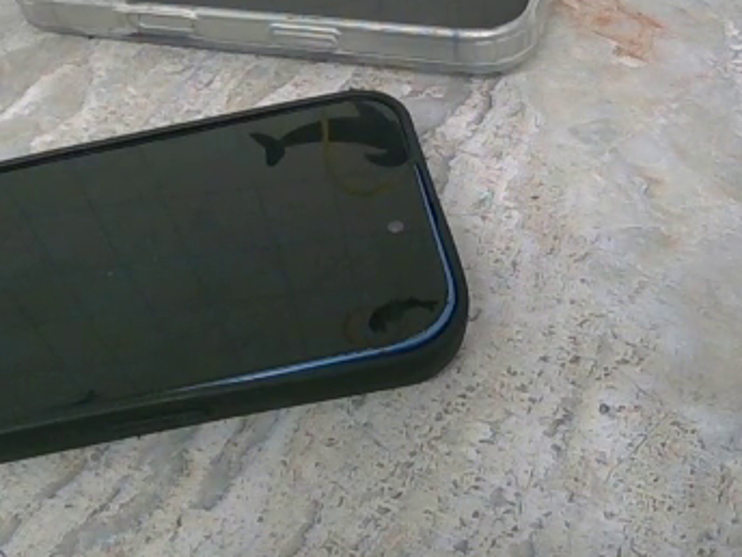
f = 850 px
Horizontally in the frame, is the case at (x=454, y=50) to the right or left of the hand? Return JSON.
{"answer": "right"}

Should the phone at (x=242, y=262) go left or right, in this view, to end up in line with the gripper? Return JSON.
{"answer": "right"}

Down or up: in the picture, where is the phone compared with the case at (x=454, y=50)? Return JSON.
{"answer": "down"}

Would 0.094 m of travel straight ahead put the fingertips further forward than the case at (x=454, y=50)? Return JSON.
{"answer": false}

